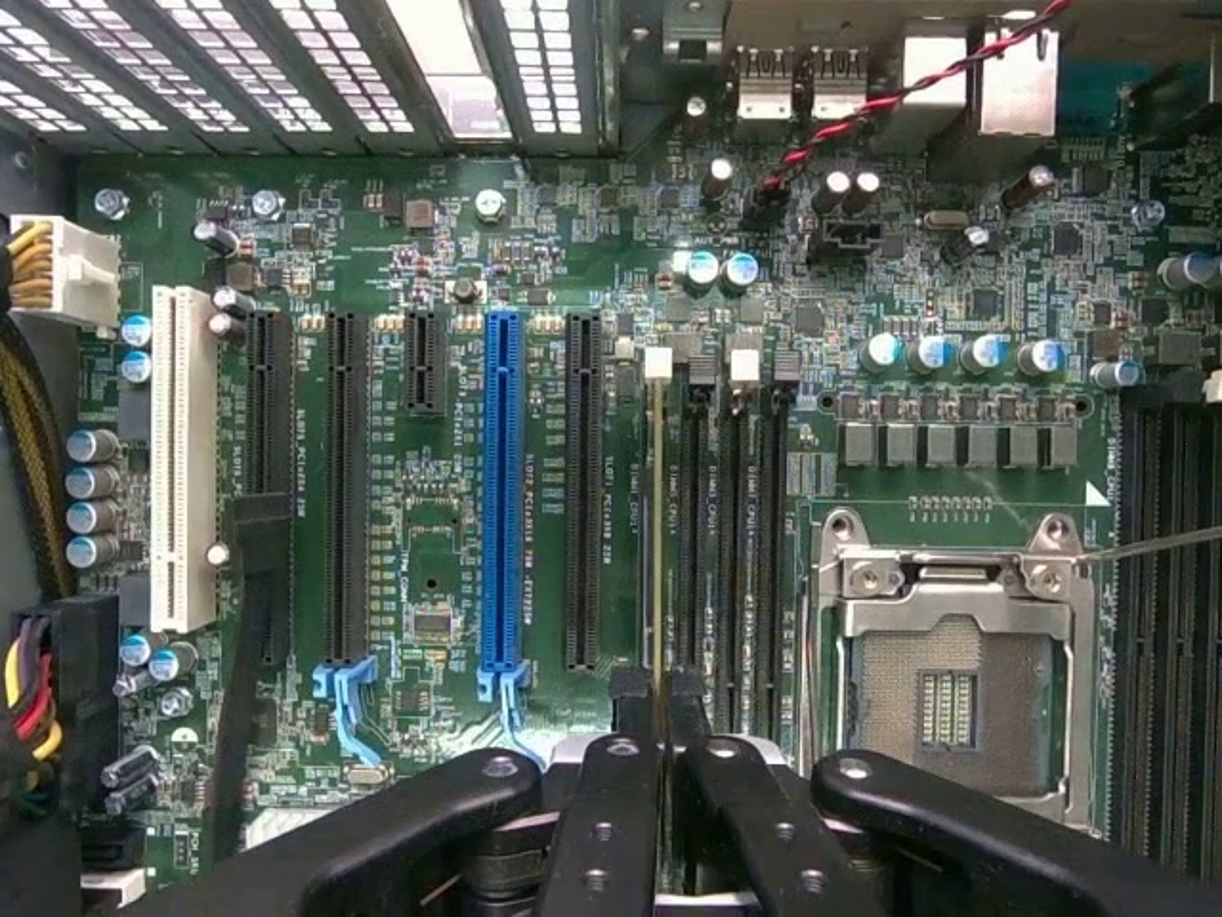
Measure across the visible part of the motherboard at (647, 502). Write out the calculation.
True size ~ 26.7 cm
Edges: (116, 521), (1117, 487)
Size in pixels = sqrt((1117 - 116)**2 + (521 - 487)**2) = 1002 px
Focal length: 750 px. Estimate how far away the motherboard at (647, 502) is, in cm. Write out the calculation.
Depth = focal length * true size / size in pixels = 750 * 26.7 / 1002 = 20.0 cm
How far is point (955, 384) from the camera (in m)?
0.197
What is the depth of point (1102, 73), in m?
0.182
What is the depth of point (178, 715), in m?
0.202
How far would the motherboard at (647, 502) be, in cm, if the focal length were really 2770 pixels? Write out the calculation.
Depth = focal length * true size / size in pixels = 2770 * 26.7 / 1002 = 73.8 cm
